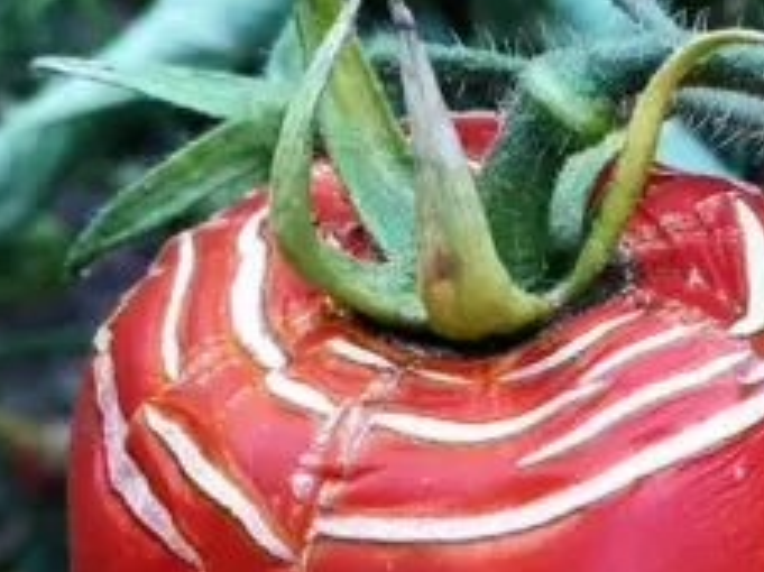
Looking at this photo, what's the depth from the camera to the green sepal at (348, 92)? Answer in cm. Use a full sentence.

Along the camera's viewing axis, the green sepal at (348, 92) is 30.5 centimetres out.

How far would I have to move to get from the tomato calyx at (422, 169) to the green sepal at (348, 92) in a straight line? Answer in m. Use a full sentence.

From the tomato calyx at (422, 169) to the green sepal at (348, 92) it is 0.023 metres.

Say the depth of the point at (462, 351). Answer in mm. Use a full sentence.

In camera coordinates, the point at (462, 351) has a depth of 299 millimetres.

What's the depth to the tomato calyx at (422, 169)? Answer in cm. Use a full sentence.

Measured from the camera, the tomato calyx at (422, 169) is 28.5 centimetres away.

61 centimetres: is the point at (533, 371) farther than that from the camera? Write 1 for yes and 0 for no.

0

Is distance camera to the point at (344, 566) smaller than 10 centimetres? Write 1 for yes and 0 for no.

0

